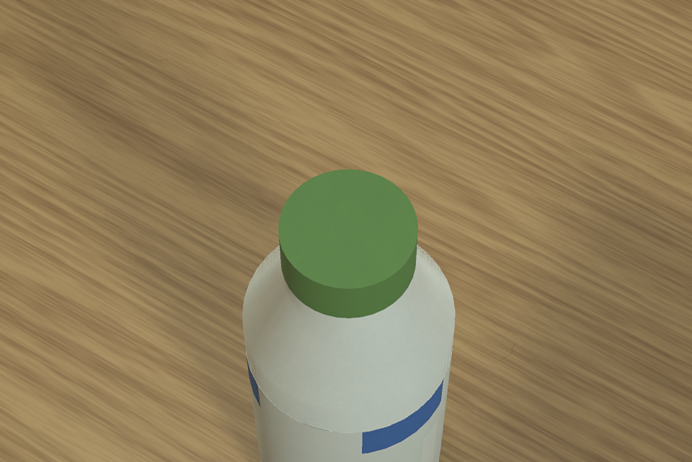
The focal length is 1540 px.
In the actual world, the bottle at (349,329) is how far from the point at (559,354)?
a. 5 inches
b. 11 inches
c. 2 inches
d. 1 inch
a
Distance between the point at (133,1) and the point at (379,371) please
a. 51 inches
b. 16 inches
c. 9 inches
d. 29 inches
c
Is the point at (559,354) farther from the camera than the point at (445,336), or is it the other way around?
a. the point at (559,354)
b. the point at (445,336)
a
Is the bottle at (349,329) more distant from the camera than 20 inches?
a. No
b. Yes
a
